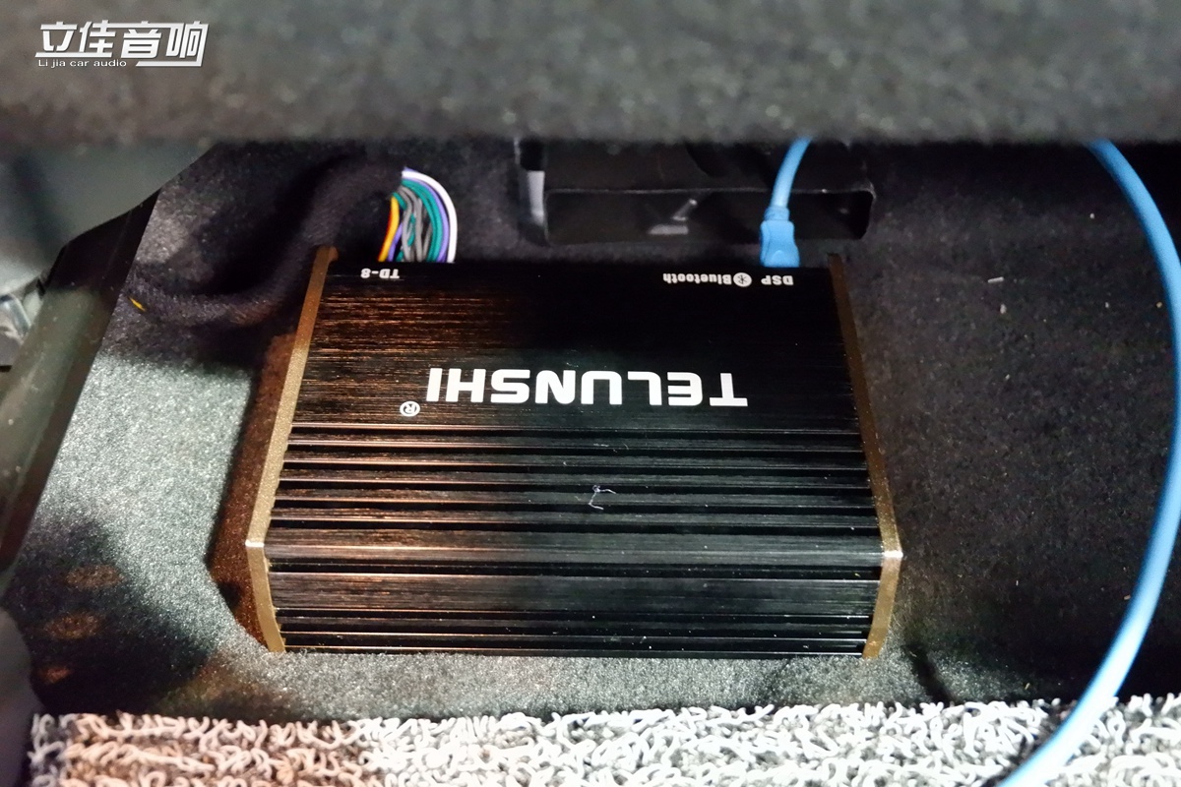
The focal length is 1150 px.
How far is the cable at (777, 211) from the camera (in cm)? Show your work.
Opposite edges: (796, 139), (786, 267)
True size ≈ 4.8 cm
Size in the image = sqrt((796 - 786)^2 + (267 - 139)^2) = 128 px
Distance = focal length * true size / size in the image = 1150 * 4.8 / 128 = 43.1 cm
